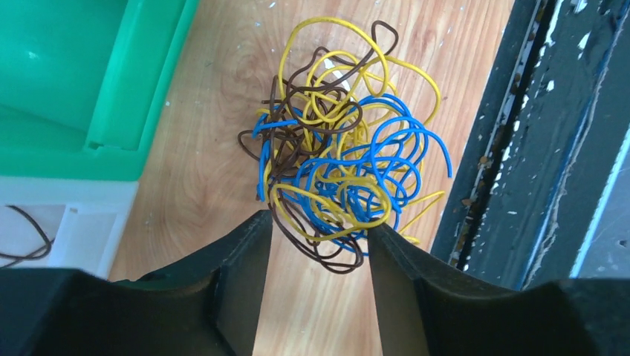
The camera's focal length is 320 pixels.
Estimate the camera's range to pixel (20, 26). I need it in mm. Estimated at 152 mm.
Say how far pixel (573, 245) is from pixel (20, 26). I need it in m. They're about 0.419 m apart.
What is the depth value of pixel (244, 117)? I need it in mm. Maybe 191 mm.
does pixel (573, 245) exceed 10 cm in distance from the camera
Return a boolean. True
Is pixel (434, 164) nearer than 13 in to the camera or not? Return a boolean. True
